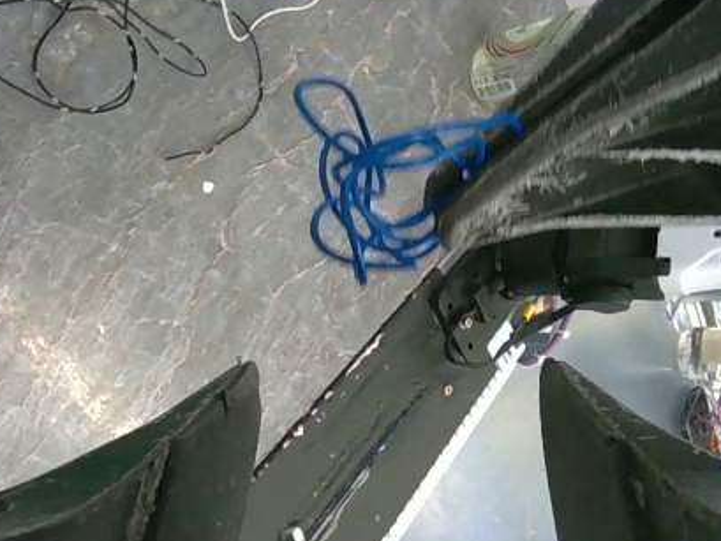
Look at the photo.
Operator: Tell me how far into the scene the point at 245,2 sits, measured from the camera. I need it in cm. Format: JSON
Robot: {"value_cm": 42.1}
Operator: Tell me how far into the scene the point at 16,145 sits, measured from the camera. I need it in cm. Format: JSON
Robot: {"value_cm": 33.0}
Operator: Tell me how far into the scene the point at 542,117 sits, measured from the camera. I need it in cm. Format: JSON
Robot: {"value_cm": 14.7}
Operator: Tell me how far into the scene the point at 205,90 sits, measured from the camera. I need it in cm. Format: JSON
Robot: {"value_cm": 40.0}
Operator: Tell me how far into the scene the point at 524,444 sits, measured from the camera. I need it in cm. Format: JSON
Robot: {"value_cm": 60.3}
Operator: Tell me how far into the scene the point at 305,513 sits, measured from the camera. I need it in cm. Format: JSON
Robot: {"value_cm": 43.5}
